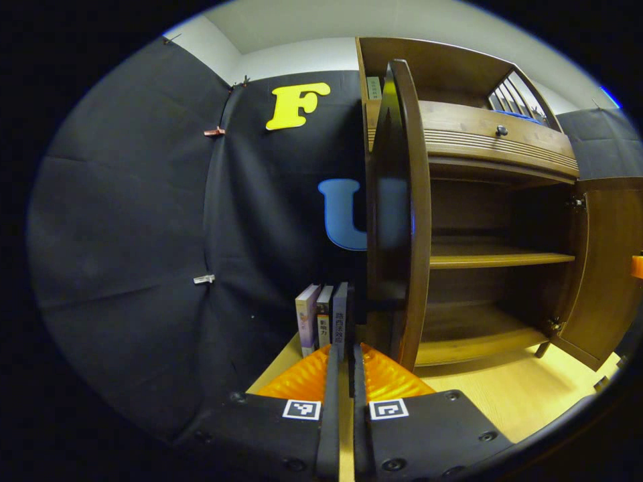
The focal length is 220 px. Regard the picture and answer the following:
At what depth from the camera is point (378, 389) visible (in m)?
0.069

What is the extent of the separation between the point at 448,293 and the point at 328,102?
105.8 cm

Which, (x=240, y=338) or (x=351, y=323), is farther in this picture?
(x=240, y=338)

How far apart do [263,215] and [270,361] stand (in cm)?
85.4

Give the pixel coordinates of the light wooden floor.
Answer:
[518, 395]

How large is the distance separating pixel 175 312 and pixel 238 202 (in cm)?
57.3

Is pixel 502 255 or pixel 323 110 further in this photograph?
pixel 323 110

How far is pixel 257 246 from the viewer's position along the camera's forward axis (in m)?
0.889

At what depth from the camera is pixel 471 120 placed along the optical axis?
0.970 ft

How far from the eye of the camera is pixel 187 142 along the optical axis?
64.2 cm

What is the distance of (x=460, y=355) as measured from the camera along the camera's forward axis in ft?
1.283

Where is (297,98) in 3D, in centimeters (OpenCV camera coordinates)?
(-13.3, -75.5, 79.4)

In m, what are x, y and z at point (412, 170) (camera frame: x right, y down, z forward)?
(0.043, -0.039, 0.092)

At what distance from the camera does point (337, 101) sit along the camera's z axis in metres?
0.777

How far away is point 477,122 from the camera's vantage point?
0.292 meters

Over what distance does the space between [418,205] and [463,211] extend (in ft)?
2.352

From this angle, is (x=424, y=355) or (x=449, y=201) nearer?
(x=424, y=355)

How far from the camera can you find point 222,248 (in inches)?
34.07
